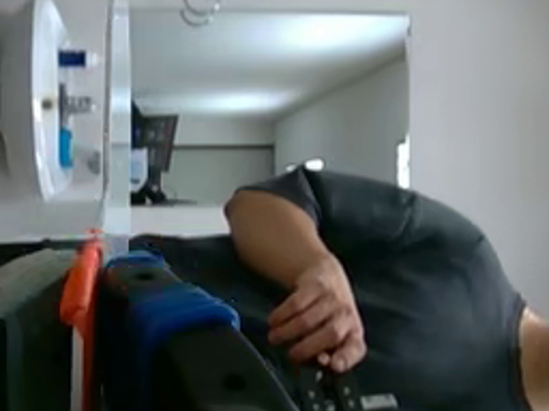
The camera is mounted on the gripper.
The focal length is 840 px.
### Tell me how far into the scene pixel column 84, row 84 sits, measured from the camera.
around 2.4 m

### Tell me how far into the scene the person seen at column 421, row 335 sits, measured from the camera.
around 1.1 m

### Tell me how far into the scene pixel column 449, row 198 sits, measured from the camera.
around 2.7 m

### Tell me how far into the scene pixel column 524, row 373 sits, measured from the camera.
around 1.1 m

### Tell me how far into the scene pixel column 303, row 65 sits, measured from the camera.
around 3.0 m

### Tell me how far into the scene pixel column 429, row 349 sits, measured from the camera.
around 1.1 m

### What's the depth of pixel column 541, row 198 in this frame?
around 2.7 m

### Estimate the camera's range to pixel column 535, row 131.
around 2.7 m

